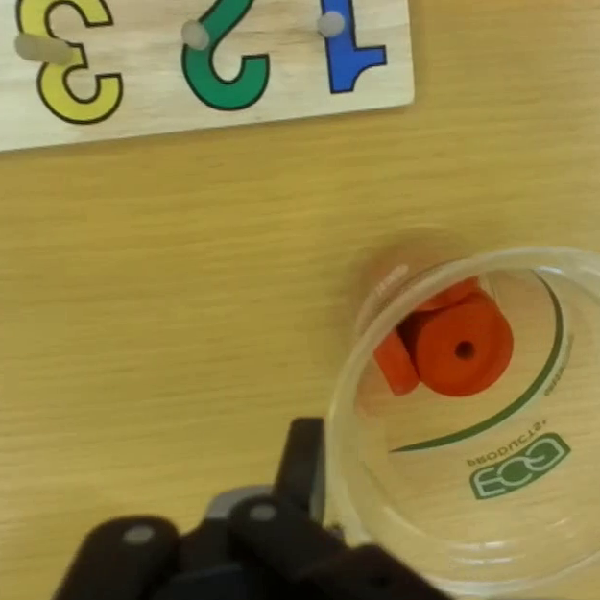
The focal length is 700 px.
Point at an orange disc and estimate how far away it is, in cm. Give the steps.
Pixel: (460, 337)
Edges: (415, 366), (510, 329)
Apparent size = √((510 - 415)² + (366 - 329)²) = 102 px
Actual size ≈ 3.6 cm
Distance = focal length × actual size / apparent size = 700 × 3.6 / 102 = 24.7 cm
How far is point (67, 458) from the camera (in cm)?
27.2
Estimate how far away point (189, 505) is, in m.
0.288
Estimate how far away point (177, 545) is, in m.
0.111
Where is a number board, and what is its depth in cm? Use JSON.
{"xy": [139, 84], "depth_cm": 22.0}
